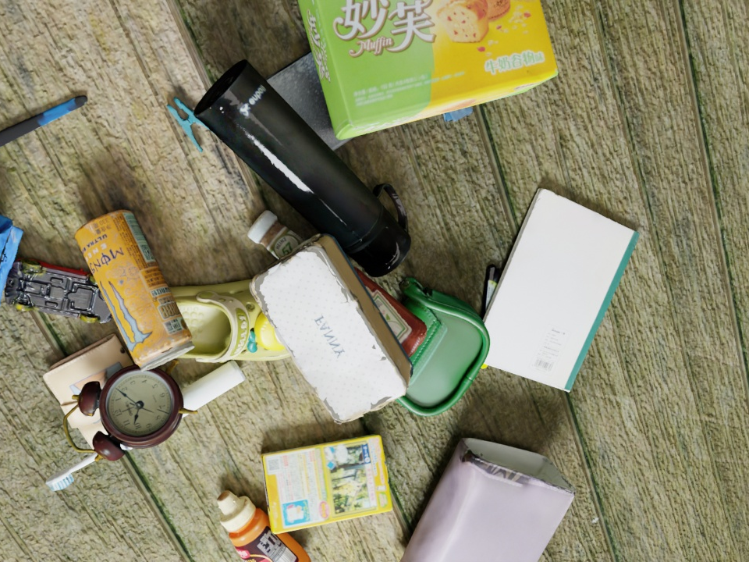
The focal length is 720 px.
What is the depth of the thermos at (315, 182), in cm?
69.3
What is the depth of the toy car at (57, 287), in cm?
69.7
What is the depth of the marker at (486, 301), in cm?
83.1
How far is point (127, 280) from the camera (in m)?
0.65
